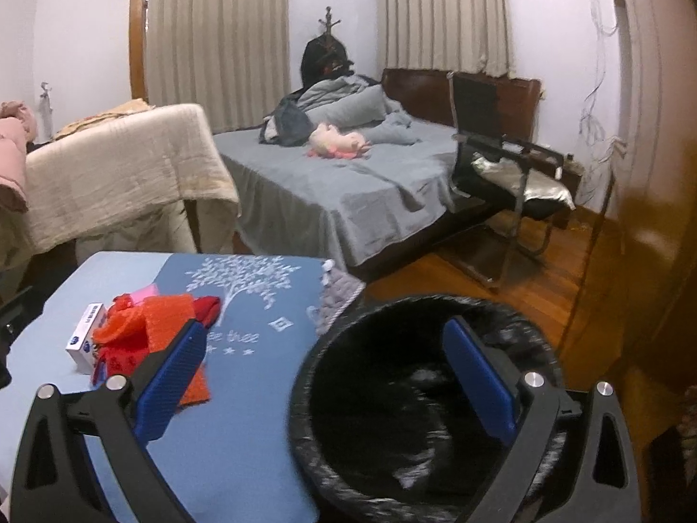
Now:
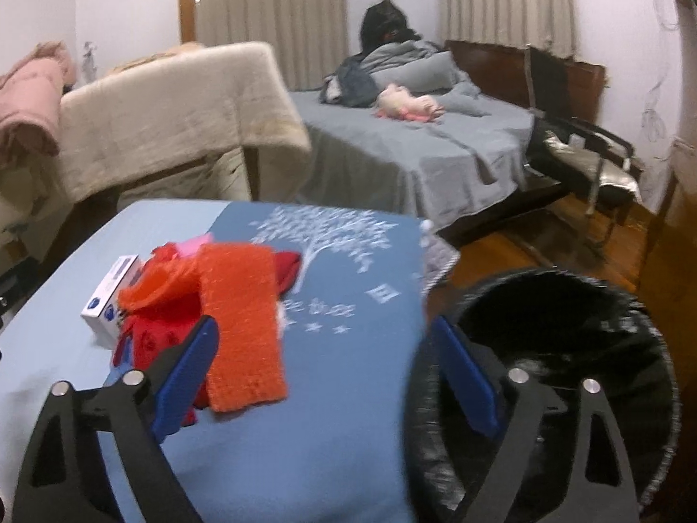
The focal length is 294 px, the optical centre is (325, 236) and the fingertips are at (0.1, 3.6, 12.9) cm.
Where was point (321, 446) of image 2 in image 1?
[232, 431]
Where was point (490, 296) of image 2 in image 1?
[368, 321]
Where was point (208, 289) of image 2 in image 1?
[151, 327]
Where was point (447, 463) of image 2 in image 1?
[312, 441]
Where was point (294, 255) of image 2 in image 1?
[215, 299]
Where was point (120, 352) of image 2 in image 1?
[97, 374]
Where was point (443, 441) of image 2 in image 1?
[310, 426]
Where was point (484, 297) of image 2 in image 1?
[360, 324]
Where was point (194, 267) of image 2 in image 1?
[141, 312]
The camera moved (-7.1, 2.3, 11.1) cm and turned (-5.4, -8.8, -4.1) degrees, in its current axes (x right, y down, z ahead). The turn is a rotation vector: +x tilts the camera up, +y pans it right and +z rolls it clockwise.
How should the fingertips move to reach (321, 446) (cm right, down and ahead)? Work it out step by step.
In image 1: (232, 431)
Lens distortion: too large to triangulate
Estimated depth ≈ 18.2 cm
Right of the camera ≈ -0.3 cm
Down from the camera ≈ 16.1 cm
Offset = (right, down, depth) - fingertips = (-0.3, 16.1, 18.2) - (0.1, 3.6, 12.9) = (-0.4, 12.5, 5.3) cm
Would the fingertips close on that exact spot? no
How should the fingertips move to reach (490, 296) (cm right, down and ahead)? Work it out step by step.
In image 1: (368, 321)
Lens distortion: too large to triangulate
Estimated depth ≈ 28.7 cm
Right of the camera ≈ 18.5 cm
Down from the camera ≈ 6.7 cm
Offset = (right, down, depth) - fingertips = (18.5, 6.7, 28.7) - (0.1, 3.6, 12.9) = (18.4, 3.1, 15.8) cm
Would the fingertips close on that exact spot? no
